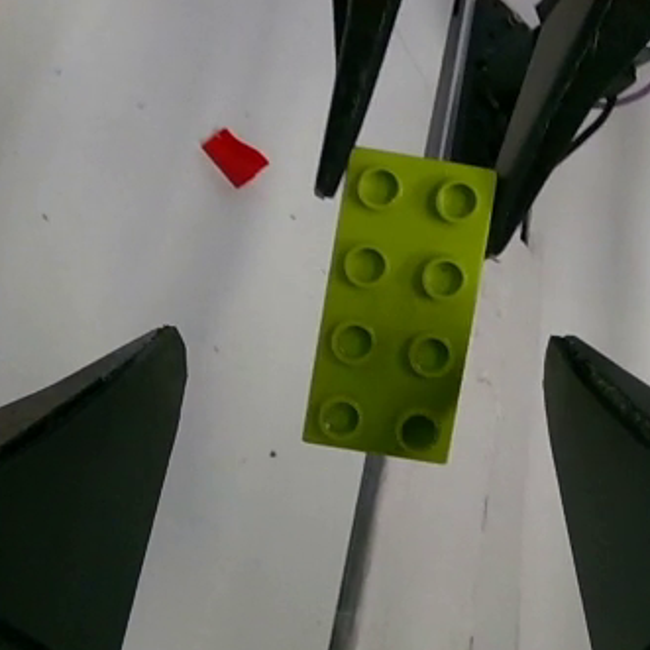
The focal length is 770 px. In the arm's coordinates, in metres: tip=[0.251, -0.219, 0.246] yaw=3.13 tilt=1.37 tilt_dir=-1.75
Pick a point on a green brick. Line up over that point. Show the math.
Green brick: pixel (415, 216)
Spot straight below the gripper: (338, 355)
Offset right in the image ≈ 0.005 m
Offset up in the image ≈ 0.026 m
Image right, in the arm's axes = (cos(yaw), sin(yaw)) = (cos(3.13), sin(3.13)) = (-1.000, 0.012)
Image up, in the arm's axes = (-sin(yaw), cos(yaw)) = (-0.012, -1.000)
Move = offset right · image right + offset up · image up = 0.005 · (-1.000, 0.012) + 0.026 · (-0.012, -1.000) = (-0.005, -0.026) m
Goal = tip + move = (0.251, -0.219) + (-0.005, -0.026) = (0.246, -0.245) m
Length of the move = √((-0.005)² + (-0.026)²) = 0.026 m
Lined up before the move (within 0.02 m)? 0.026 ≥ 0.02, so no
